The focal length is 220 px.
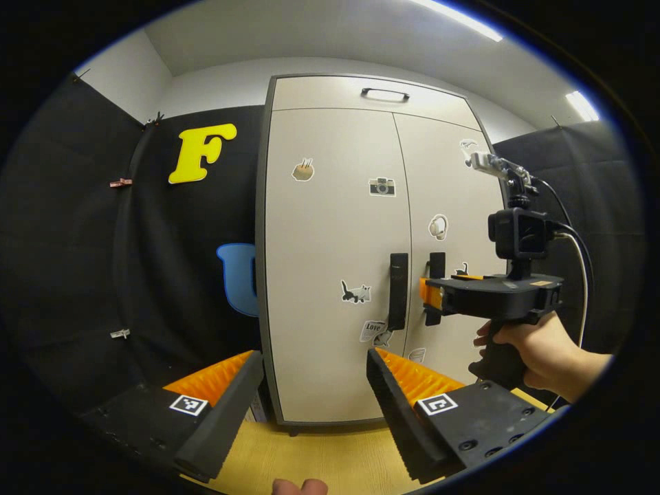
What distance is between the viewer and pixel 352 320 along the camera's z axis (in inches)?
14.94

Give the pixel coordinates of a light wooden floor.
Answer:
[315,457]

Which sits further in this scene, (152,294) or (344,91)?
(152,294)

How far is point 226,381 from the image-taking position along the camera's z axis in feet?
0.305

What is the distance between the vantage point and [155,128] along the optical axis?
26.23 inches

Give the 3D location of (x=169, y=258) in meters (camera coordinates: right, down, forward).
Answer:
(-0.616, 0.044, 0.685)

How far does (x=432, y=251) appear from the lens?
39.1 centimetres

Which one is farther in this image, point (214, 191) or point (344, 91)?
point (214, 191)

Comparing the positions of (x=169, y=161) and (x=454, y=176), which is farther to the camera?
(x=169, y=161)

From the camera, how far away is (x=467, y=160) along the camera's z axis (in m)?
0.398

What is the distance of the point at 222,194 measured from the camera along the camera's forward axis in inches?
29.54

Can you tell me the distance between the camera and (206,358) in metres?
0.719

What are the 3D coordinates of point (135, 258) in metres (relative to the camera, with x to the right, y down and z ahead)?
(-0.783, 0.045, 0.631)

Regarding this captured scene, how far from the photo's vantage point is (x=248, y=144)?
2.575ft

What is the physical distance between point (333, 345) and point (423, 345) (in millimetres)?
193

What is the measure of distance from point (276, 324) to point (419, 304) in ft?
0.892

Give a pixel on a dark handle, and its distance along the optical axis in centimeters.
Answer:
[385,94], 38.6 centimeters

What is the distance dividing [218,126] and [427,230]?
0.954m

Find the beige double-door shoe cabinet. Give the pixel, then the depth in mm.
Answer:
(328, 227), 375 mm

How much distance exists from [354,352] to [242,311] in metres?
0.525
